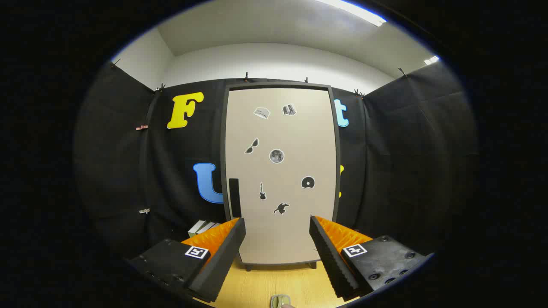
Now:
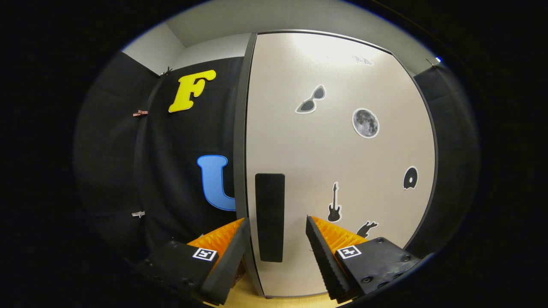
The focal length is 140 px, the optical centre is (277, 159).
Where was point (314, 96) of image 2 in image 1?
[253, 145]
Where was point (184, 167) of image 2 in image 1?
[183, 172]
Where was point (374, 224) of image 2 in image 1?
[287, 203]
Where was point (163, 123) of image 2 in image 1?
[163, 136]
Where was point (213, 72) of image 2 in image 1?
[201, 94]
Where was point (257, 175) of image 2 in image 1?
[230, 179]
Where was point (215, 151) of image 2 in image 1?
[206, 160]
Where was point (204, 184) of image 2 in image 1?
[199, 184]
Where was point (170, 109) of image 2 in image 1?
[168, 126]
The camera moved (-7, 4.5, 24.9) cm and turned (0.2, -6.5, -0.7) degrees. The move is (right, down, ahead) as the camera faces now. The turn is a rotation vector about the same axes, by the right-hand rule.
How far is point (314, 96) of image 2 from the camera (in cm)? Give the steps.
Match in image 1: (253, 145)
Lens distortion: too large to triangulate
Estimated depth ≈ 15.7 cm
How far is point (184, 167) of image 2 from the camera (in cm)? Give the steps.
Match in image 1: (183, 172)
Lens distortion: too large to triangulate
Estimated depth ≈ 56.9 cm
